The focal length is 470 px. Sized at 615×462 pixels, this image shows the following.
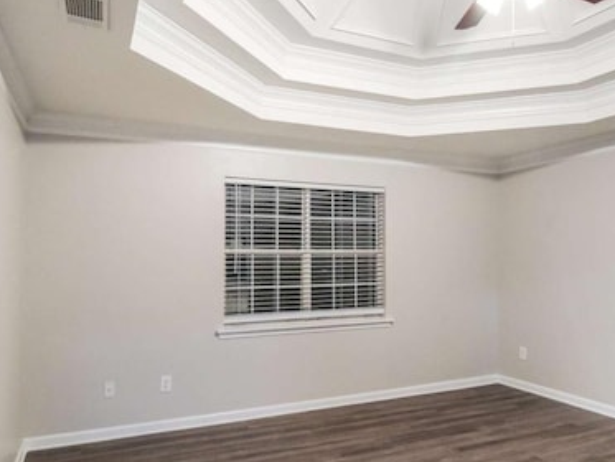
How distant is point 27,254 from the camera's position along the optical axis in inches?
134

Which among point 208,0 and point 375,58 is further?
point 375,58

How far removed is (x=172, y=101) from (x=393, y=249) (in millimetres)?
2479

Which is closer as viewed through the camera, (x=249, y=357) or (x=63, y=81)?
(x=63, y=81)

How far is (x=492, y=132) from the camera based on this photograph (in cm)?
396

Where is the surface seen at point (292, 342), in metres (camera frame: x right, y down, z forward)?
(-0.12, 1.01, 4.13)

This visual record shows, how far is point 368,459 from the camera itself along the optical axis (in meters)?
3.07

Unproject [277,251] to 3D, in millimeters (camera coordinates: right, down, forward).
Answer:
(-255, 197, 4224)

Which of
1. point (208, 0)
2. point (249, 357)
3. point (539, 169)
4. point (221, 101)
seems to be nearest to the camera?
point (208, 0)

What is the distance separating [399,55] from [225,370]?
284 centimetres

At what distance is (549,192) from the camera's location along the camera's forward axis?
180 inches

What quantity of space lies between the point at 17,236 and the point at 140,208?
864 millimetres

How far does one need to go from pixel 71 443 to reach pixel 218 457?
116cm

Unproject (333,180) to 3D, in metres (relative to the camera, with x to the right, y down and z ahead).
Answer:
(0.26, -0.46, 4.44)

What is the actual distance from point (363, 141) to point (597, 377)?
2997mm

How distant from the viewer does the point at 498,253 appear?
5116mm

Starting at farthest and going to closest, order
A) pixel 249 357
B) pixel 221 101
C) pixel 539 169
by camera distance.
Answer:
pixel 539 169
pixel 249 357
pixel 221 101

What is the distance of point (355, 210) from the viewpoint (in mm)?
4576

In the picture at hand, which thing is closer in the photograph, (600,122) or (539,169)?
(600,122)

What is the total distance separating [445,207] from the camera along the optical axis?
193 inches

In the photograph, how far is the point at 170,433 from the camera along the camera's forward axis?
11.8ft

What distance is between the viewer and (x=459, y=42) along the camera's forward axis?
334cm

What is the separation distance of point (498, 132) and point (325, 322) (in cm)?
225
